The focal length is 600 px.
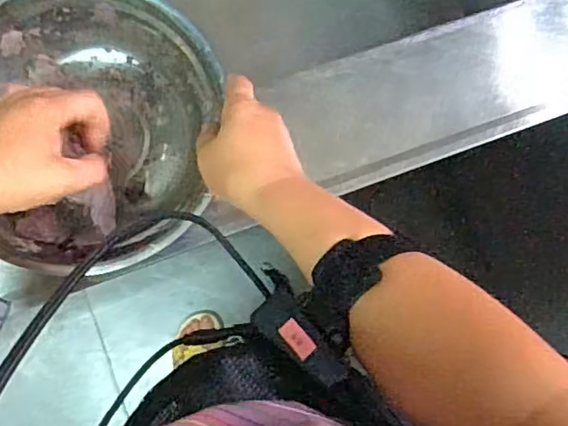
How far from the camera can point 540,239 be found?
79.6cm

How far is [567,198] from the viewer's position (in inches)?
29.36

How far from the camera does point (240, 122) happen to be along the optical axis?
0.43 metres

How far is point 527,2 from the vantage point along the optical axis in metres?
0.59

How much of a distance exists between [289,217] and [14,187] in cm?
17.8

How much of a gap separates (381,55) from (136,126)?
0.24 meters

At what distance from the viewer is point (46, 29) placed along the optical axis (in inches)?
20.44

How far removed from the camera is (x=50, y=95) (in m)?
0.42

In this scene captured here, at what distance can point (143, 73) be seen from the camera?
54.9 centimetres

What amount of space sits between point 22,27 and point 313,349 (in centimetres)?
36.3

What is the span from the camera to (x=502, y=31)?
1.889 ft

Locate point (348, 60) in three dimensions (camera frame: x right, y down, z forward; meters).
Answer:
(0.060, -0.144, 0.564)

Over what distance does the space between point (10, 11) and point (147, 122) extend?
0.14 meters

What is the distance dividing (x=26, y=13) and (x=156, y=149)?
151 mm

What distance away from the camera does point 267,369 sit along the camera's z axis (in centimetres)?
37.4

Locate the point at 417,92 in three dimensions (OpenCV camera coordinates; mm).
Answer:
(124, -112, 558)

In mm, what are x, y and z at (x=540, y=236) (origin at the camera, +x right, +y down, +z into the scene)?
(341, 31, 795)

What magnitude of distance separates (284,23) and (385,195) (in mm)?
291
